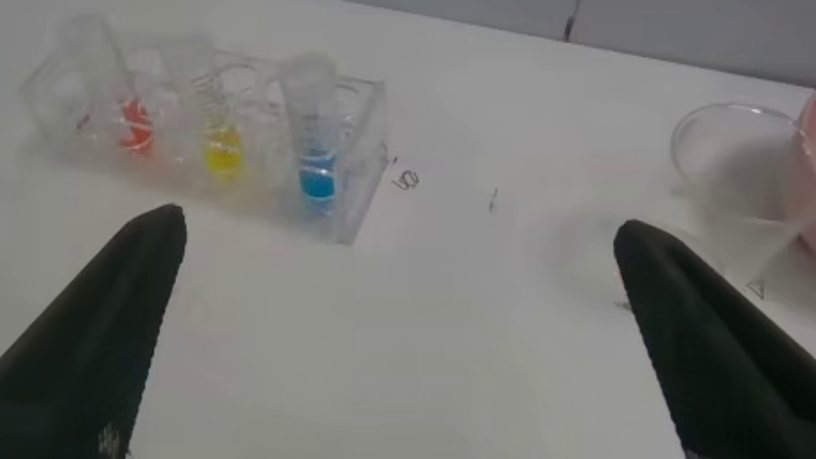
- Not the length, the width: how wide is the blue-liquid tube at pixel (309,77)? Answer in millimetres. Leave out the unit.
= 27
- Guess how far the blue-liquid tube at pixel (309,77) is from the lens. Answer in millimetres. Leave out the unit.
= 319
